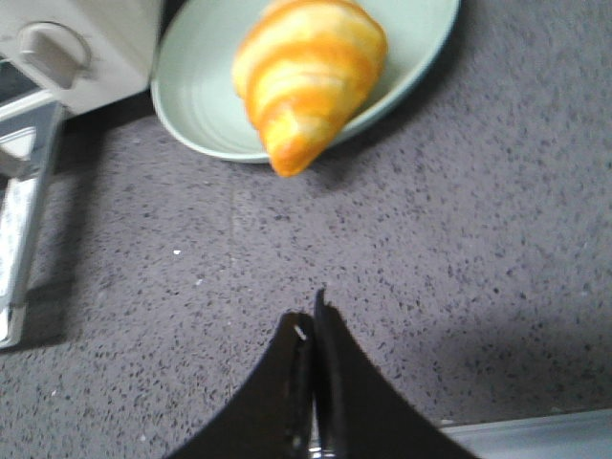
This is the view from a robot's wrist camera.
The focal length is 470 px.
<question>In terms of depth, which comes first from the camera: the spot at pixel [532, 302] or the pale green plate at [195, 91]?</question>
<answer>the spot at pixel [532, 302]</answer>
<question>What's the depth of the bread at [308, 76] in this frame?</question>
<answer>about 21.5cm</answer>
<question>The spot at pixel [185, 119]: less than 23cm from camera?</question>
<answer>no</answer>
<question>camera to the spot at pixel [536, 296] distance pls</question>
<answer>about 19.2cm</answer>
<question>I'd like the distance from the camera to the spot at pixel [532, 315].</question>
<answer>about 18.9cm</answer>
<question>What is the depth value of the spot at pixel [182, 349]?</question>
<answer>about 24.4cm</answer>
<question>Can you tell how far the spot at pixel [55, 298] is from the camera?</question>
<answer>about 29.5cm</answer>
